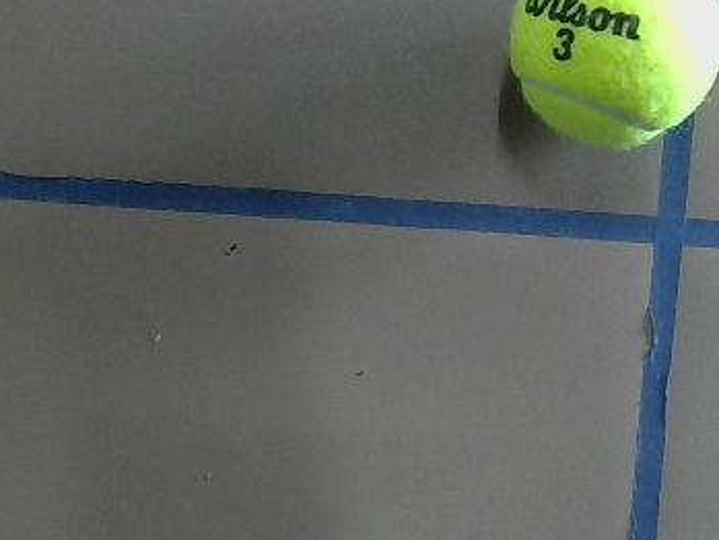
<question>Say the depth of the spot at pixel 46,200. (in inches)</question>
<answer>The spot at pixel 46,200 sits about 14.0 inches away.</answer>
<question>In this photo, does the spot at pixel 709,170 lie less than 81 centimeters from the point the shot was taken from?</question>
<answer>Yes</answer>
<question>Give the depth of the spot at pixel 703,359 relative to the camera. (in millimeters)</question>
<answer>Approximately 342 millimeters.</answer>
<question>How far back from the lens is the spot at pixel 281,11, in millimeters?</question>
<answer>I'd estimate 348 millimeters.</answer>
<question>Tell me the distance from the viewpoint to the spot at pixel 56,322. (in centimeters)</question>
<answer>Its depth is about 35.6 centimeters.</answer>
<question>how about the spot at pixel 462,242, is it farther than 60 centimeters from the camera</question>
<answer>No</answer>
